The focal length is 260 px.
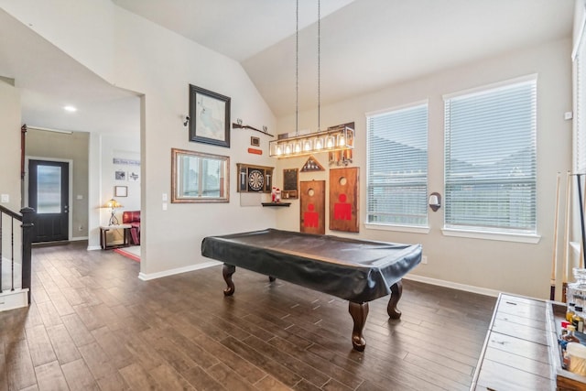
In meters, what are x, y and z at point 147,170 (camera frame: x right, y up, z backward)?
(-2.24, 0.38, -4.08)

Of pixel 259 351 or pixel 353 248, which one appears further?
pixel 353 248

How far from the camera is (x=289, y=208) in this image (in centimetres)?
596

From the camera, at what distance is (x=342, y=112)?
16.6ft

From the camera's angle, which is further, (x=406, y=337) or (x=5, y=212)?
(x=5, y=212)

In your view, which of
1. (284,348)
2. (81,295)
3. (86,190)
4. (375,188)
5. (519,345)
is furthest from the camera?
(86,190)

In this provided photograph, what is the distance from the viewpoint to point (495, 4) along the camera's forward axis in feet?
9.94

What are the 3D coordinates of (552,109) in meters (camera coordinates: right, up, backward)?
(3.07, 1.02, -3.13)

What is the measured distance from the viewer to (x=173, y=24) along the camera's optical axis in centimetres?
414

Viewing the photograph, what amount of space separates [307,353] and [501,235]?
2994 millimetres

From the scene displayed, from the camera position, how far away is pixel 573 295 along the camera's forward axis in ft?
5.17

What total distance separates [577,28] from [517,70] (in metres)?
0.71

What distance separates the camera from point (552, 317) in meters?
1.83

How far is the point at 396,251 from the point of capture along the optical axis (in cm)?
275

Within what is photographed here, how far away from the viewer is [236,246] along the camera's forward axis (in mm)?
2924

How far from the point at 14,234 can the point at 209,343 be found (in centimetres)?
333

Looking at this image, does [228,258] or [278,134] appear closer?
[228,258]

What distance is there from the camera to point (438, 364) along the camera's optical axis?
2.03 m

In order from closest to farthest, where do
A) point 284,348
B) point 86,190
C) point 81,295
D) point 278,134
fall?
point 284,348, point 81,295, point 278,134, point 86,190

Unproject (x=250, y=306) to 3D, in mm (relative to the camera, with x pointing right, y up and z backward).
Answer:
(-500, -1301, -3102)

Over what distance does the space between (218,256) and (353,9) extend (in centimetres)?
376

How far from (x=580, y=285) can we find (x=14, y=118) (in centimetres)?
598

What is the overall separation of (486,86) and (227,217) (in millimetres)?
4652
